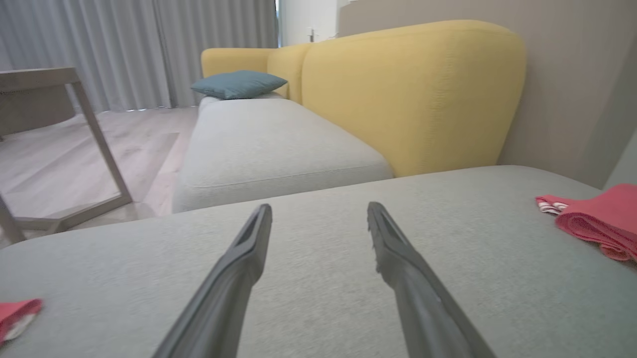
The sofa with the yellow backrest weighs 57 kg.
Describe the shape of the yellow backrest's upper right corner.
The upper right corner of the yellow backrest is rounded.
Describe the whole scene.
A gripper's two dark fingers reach over a grey upholstered surface with red fabric at its left and right edges. Behind it is a sofa with a grey seat, a yellow backrest and a teal pillow. A table stands on a pale wood floor to the left, with grey curtains in the background.
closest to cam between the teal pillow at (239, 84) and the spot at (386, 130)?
The spot at (386, 130)
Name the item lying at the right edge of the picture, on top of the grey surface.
It is a piece of folded red fabric with some white striped trim.
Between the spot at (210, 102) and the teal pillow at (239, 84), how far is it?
20.6 centimeters
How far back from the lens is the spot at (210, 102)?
148.0 centimeters
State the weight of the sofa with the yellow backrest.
The sofa with the yellow backrest weighs 57 kg.
